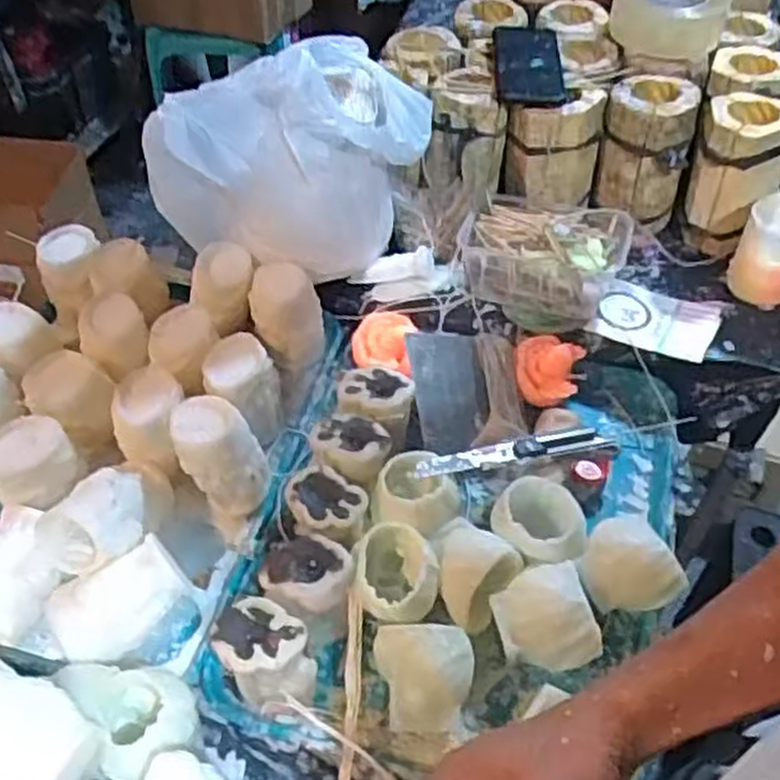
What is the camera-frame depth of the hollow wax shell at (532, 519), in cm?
68.6
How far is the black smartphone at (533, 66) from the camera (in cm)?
88.5
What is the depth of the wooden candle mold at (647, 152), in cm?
90.4
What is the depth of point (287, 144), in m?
0.71
